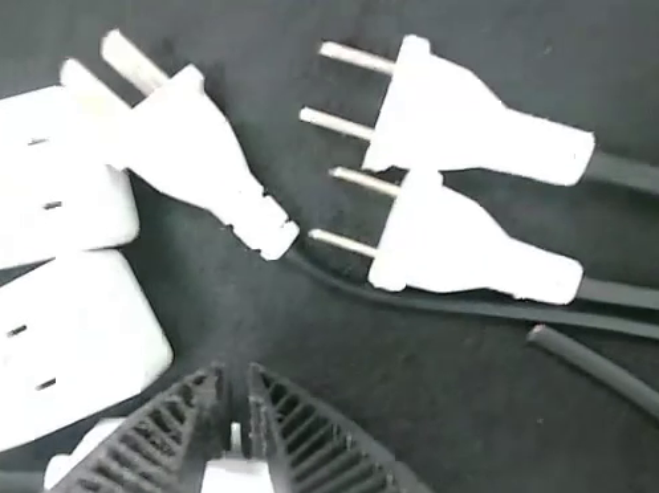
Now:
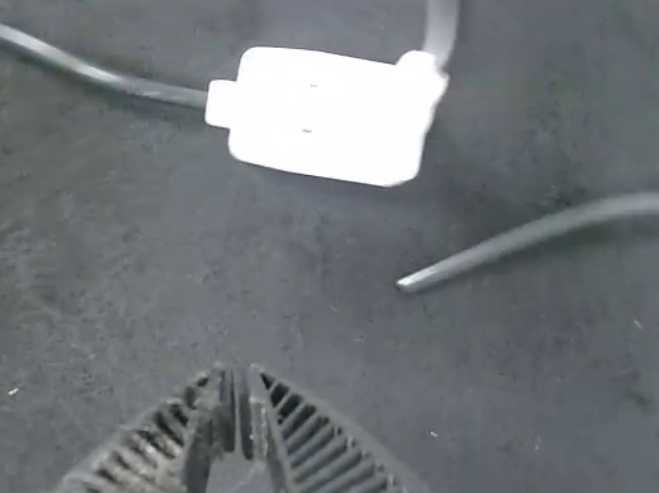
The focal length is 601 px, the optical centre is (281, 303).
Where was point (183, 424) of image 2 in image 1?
on the gripper
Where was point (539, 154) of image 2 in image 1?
out of view
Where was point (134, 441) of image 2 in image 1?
on the gripper
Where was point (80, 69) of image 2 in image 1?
out of view
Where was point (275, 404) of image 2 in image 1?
on the gripper
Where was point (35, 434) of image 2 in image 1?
out of view
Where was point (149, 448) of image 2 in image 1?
on the gripper
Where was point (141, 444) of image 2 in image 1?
on the gripper
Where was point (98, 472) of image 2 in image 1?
on the gripper
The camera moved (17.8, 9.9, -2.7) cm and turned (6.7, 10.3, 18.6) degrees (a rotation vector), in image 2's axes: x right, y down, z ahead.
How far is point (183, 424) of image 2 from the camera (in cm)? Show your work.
Same point in image 1: it moves with the camera, so can't triangulate
Estimated depth ≈ 11.0 cm
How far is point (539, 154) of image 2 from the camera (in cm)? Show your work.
Same point in image 1: out of view, so can't triangulate
Estimated depth ≈ 18.4 cm
